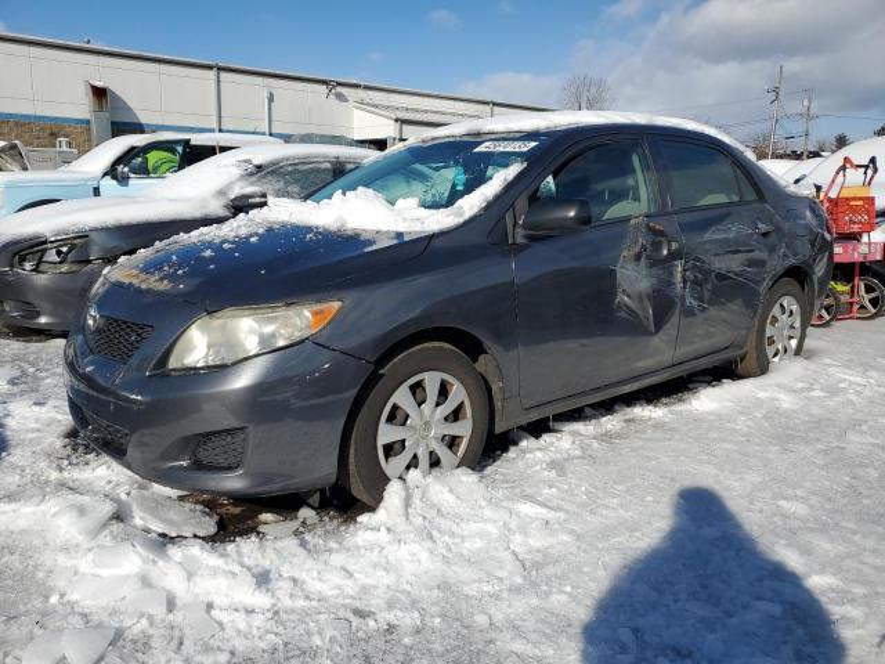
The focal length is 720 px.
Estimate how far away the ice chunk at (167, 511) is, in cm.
273.6
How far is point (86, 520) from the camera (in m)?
2.613
